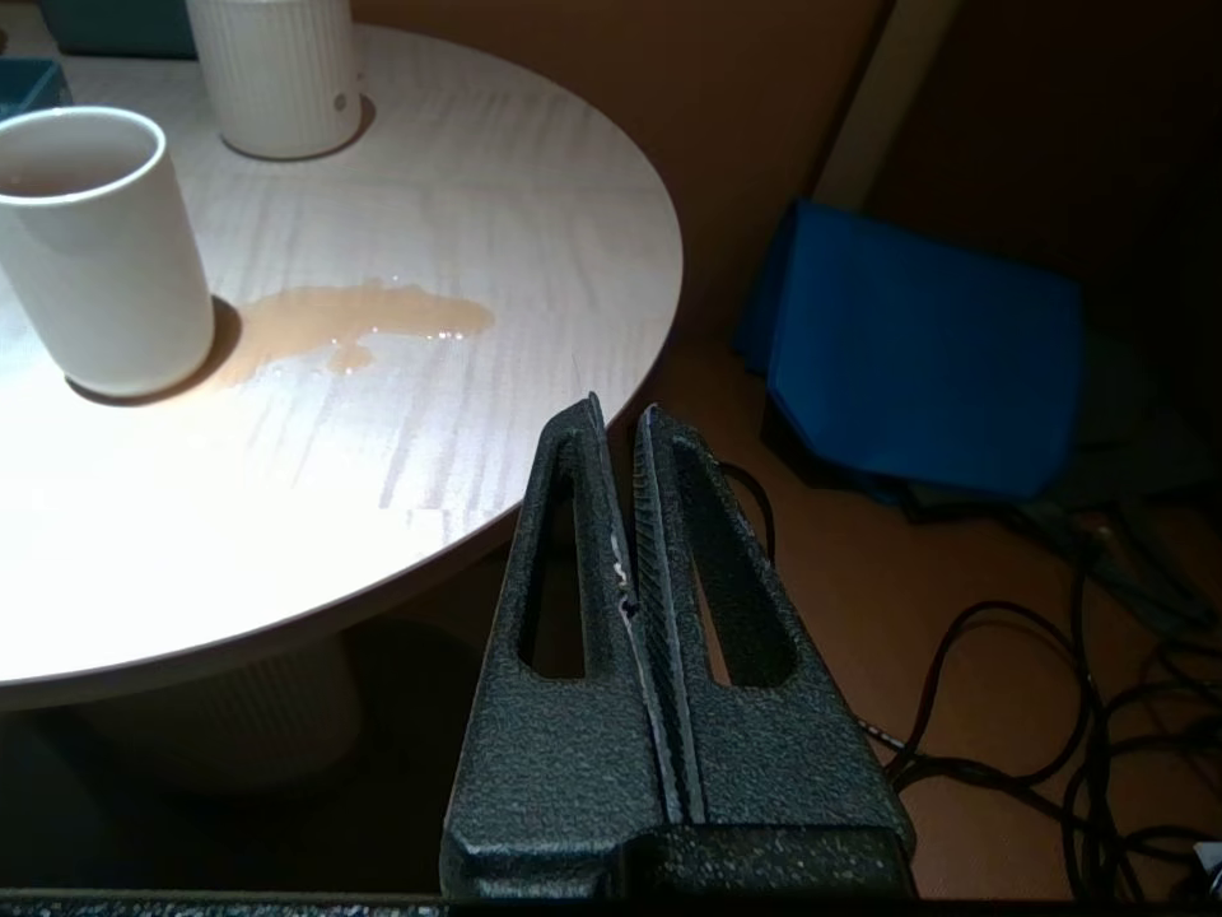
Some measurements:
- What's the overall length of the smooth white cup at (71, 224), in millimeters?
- 115mm
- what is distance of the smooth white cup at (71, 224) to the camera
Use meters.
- 0.283m
